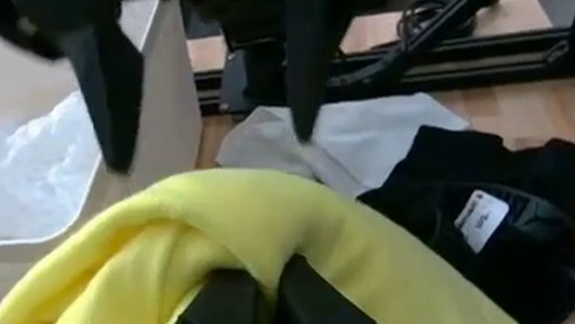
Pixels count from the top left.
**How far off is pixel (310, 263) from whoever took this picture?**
105 mm

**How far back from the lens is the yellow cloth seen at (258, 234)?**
96 mm

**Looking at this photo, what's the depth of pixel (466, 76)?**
683 mm

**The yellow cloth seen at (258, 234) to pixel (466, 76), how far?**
639 mm

